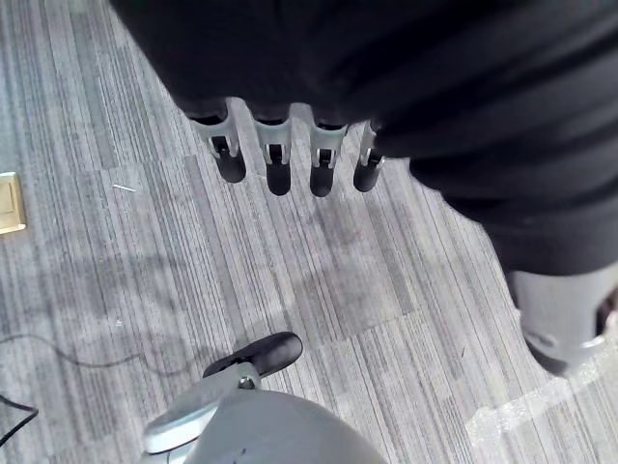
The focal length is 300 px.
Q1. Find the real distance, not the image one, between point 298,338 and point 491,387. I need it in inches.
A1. 17.8 in or so.

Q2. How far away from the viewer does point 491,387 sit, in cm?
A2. 67.4 cm from the camera.

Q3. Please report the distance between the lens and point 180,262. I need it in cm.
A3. That's 61.7 cm.

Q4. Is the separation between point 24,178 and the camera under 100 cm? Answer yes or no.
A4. yes

